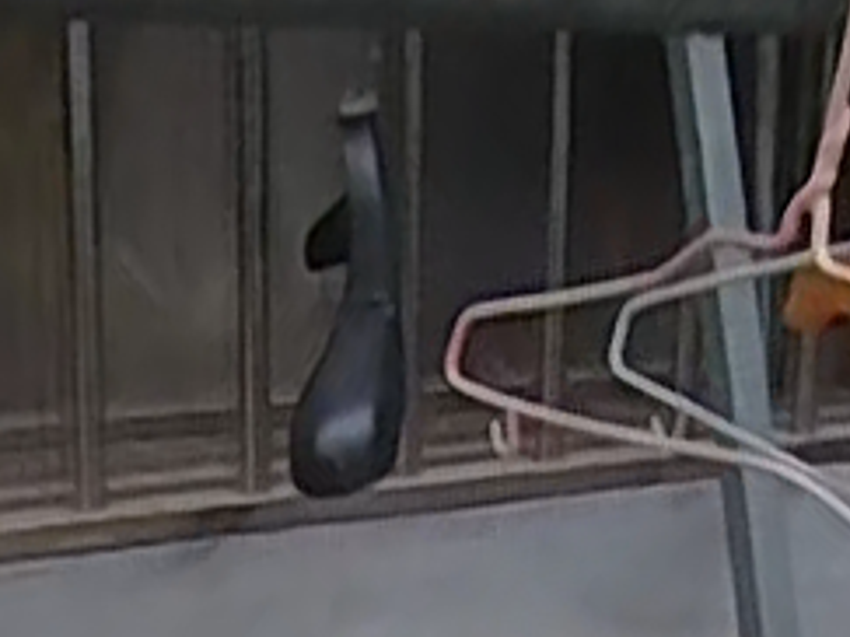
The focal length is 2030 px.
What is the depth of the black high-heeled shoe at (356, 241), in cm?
97.6
